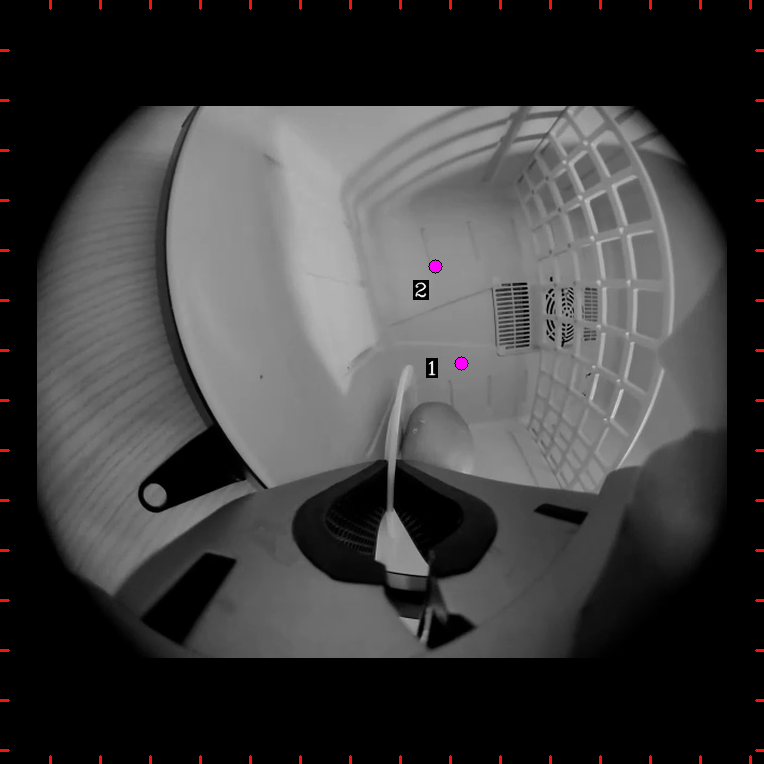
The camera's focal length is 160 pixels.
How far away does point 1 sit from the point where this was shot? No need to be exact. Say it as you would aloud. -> two hundred twelve millimetres
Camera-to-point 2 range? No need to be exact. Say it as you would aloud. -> one hundred sixty-seven millimetres
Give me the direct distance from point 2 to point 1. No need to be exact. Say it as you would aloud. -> one hundred thirty millimetres
